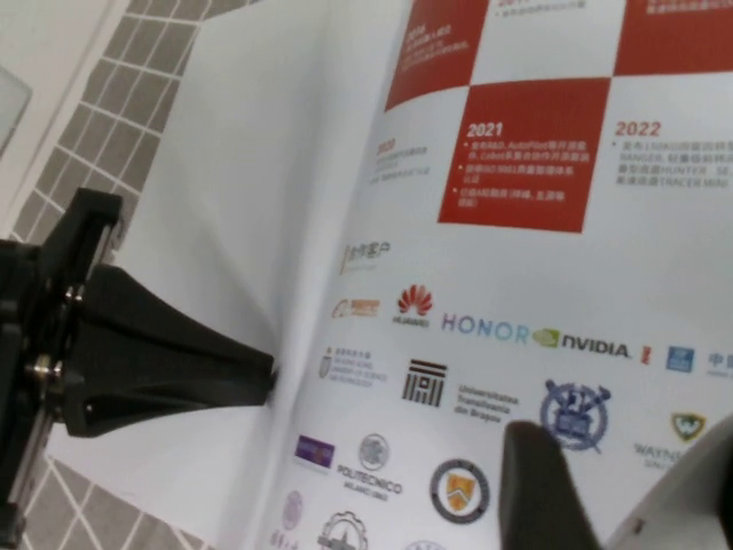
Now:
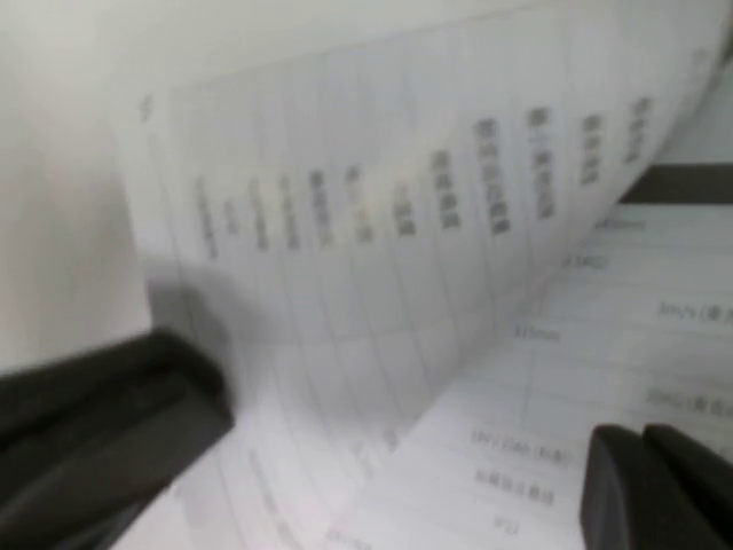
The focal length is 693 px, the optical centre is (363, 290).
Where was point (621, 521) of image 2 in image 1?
on the gripper
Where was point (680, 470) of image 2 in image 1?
on the gripper
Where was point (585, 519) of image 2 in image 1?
on the gripper
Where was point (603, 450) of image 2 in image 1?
on the gripper
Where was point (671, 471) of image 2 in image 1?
on the gripper
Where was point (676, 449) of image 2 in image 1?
on the gripper
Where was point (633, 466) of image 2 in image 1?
on the gripper
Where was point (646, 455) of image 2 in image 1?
on the gripper
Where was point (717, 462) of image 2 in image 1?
on the gripper
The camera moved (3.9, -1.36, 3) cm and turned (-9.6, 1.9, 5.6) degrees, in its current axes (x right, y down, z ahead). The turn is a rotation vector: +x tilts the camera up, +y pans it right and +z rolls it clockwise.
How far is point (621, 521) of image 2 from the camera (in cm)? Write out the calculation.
In image 1: it moves with the camera, so can't triangulate
Estimated depth ≈ 9.5 cm
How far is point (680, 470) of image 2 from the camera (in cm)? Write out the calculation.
In image 1: it moves with the camera, so can't triangulate
Estimated depth ≈ 9.8 cm
